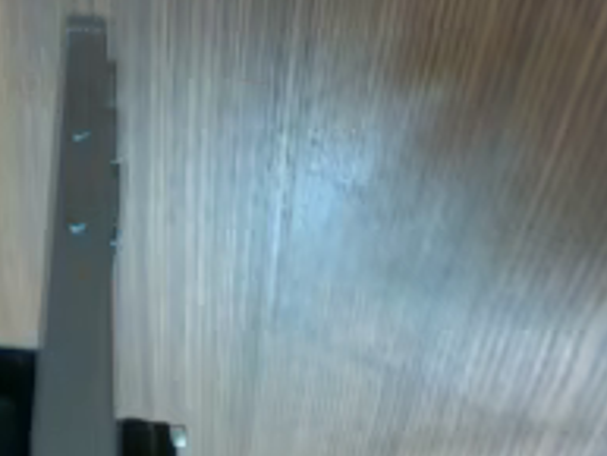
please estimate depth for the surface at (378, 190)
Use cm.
30.1 cm.
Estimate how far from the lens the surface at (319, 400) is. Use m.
0.360 m.
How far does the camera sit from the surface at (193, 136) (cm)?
31.8 cm.
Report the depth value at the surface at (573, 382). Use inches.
12.2 in.
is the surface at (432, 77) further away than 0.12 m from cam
Yes.
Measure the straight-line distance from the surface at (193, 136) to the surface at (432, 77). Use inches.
3.1 in.
